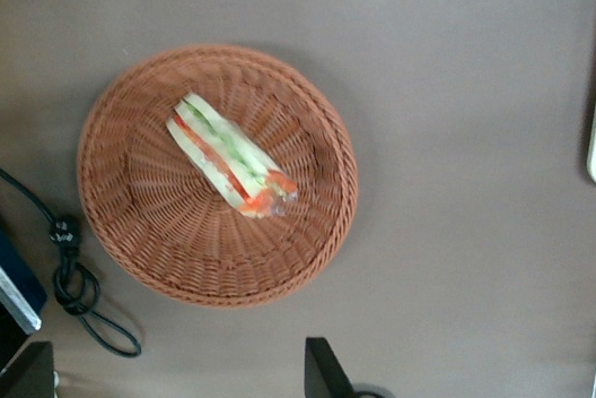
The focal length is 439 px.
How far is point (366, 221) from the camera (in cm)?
50.9
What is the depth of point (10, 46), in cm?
47.5
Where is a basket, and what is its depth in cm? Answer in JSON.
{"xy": [139, 230], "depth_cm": 52.0}
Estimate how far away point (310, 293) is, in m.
0.551
